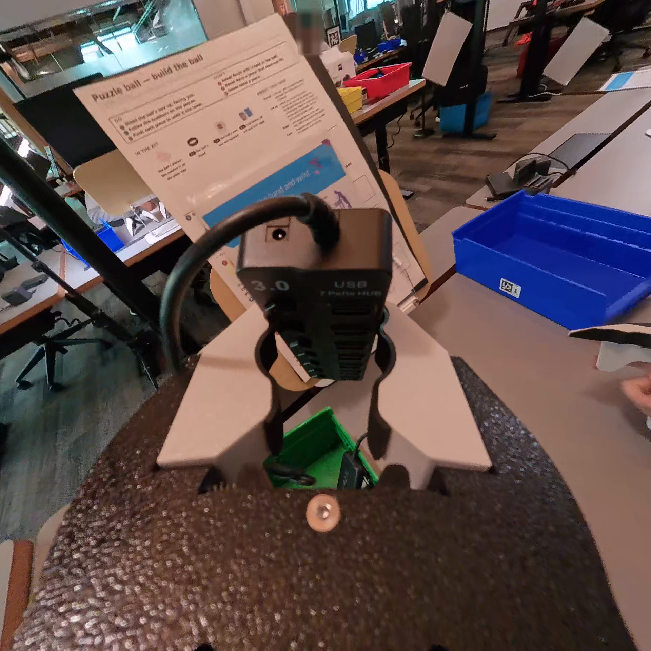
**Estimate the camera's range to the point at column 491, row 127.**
9.7 ft

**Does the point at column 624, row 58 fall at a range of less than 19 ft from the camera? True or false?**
true

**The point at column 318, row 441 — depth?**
1.4 ft

